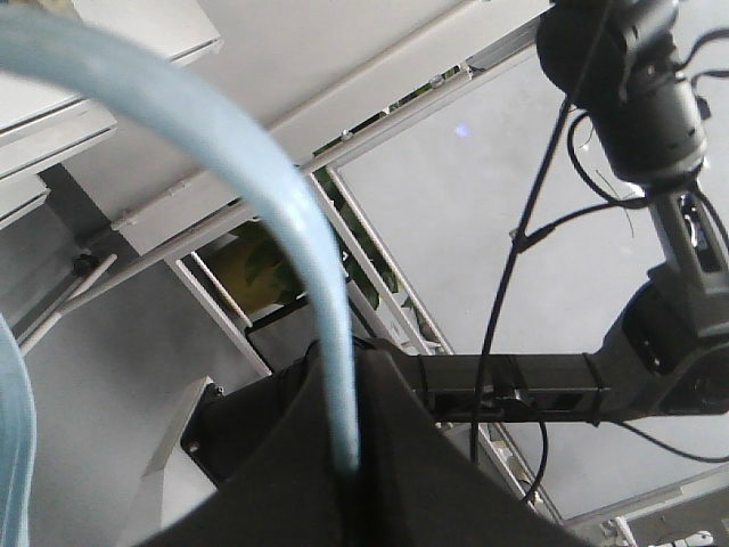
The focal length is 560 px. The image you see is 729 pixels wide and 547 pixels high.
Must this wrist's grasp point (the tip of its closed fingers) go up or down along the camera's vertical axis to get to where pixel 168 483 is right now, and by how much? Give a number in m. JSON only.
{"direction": "down", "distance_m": 0.149}

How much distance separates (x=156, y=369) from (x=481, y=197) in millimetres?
1077

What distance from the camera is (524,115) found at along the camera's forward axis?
1.057 m

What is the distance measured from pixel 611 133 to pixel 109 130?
1.107 m

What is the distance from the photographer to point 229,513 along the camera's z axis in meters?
0.062

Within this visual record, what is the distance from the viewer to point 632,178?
1.245 ft

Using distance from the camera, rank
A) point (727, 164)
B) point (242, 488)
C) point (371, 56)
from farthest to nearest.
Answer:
point (371, 56), point (727, 164), point (242, 488)

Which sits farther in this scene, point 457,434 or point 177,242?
point 177,242

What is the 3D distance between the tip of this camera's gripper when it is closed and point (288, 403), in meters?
0.382

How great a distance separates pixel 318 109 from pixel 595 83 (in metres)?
1.086

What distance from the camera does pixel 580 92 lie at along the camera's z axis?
0.356m

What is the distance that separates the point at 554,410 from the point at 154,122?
0.482m

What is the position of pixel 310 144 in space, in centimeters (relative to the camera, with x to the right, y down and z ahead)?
(-10.7, -26.3, 141.7)

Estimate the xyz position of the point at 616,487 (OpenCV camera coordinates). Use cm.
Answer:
(66.1, 60.1, 141.2)

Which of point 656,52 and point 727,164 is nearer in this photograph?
point 656,52

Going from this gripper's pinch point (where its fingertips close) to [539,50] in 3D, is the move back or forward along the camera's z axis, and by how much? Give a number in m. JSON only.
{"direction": "forward", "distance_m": 0.241}

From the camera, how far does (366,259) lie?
122.7cm

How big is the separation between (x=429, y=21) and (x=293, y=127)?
1.337 ft

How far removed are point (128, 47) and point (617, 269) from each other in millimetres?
1243

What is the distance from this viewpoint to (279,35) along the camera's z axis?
1.290 meters

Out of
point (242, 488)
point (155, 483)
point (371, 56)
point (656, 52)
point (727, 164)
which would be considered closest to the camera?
point (242, 488)

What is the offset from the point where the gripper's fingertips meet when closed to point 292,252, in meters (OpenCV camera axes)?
(-0.009, -0.029, -0.042)

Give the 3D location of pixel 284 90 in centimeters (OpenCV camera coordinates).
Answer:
(-16.7, -38.3, 136.4)

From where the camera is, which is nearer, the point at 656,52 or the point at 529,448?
the point at 656,52

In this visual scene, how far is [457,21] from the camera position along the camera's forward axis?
128.4 cm

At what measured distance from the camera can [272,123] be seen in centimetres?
140.3

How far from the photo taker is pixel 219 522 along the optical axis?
0.198ft
